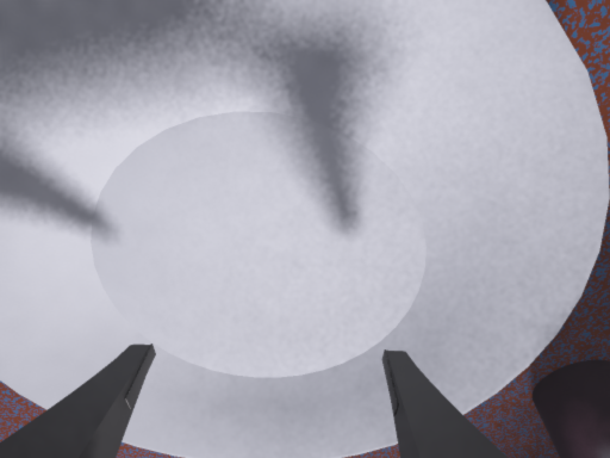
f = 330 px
<question>I'd like to know which is nearer the camera: the surface at (24,339) or the surface at (250,19).</question>
<answer>surface at (250,19)</answer>
<question>what's the gap in depth from the surface at (596,132) to the plate at (290,208)
(in cm) A rough figure will do. Leave out the unit.</question>
<answer>3</answer>
<question>How much distance lies between the surface at (250,19) and the plate at (290,208), point to point, in cm? A rough figure will do. Leave out the unit.</question>
<answer>6</answer>
<question>The surface at (182,13) or the surface at (512,382): which one is farther away from the camera?</question>
<answer>surface at (512,382)</answer>
<question>How far are the surface at (304,186) and the surface at (182,13) from each other, in cm? A rough figure will do. Leave out the unit.</question>
<answer>6</answer>
<question>What's the distance to the surface at (304,186) from the camera position, in cm? A rough figure will do. Leave out the unit.</question>
<answer>12</answer>
<question>Report the depth value at the surface at (335,113). (in cm) A rough figure will do. Leave out the unit.</question>
<answer>10</answer>
